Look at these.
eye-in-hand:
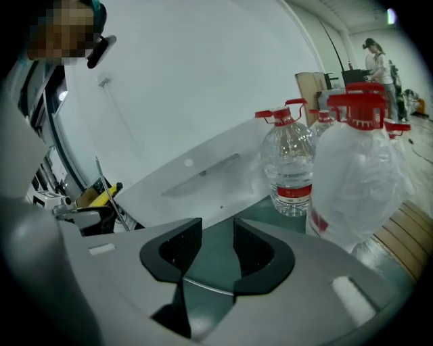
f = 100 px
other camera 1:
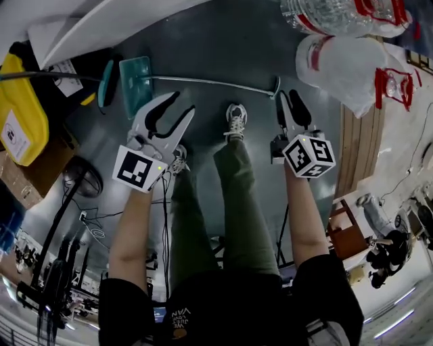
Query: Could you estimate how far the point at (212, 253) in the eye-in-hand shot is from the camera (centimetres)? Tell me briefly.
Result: Approximately 47.6 cm.
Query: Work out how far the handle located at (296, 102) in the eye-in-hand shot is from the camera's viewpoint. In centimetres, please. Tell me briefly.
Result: Looks like 27.8 cm.
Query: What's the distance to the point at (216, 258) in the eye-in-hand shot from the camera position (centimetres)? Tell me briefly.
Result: Its depth is about 44.1 cm.
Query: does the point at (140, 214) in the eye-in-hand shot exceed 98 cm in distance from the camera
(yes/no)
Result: no
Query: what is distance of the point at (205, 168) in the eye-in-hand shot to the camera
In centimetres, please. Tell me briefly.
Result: Somewhere near 46.0 cm.
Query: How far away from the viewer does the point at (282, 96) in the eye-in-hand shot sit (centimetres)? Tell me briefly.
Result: Maybe 59.5 cm.
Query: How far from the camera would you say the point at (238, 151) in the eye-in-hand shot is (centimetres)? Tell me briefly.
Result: Depth: 46.1 cm.
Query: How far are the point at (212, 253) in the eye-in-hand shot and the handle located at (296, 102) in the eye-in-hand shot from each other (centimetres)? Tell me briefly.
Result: 80.7 cm or so.
